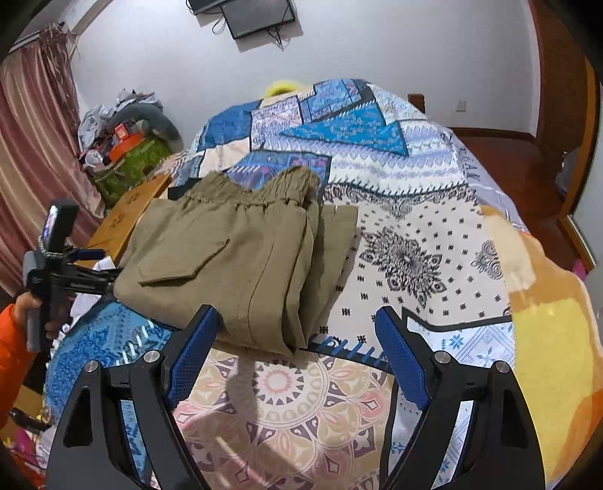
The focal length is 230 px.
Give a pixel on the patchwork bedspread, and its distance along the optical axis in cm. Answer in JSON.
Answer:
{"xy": [415, 210], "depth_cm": 28.8}

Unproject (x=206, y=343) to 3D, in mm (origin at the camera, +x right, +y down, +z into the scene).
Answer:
(-39, 42, 93)

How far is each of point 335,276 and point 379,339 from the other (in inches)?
2.93

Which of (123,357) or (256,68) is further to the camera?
(256,68)

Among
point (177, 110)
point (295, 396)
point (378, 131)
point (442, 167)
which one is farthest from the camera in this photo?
point (177, 110)

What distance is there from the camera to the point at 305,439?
9.3 centimetres

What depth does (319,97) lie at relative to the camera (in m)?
0.614

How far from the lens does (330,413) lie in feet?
0.347

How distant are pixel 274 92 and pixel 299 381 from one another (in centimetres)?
161.4

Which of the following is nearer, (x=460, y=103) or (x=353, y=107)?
(x=353, y=107)

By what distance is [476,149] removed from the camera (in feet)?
3.811

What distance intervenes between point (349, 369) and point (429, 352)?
0.070 metres

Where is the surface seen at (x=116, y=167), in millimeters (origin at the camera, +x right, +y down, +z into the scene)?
(-1260, -588, 1223)

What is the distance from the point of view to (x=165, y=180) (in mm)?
798

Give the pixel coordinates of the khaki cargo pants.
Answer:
[241, 260]

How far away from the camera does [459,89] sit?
1.034 m

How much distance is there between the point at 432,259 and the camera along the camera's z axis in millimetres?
235

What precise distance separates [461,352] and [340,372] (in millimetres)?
122

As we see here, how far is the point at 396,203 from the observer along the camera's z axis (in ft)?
1.039
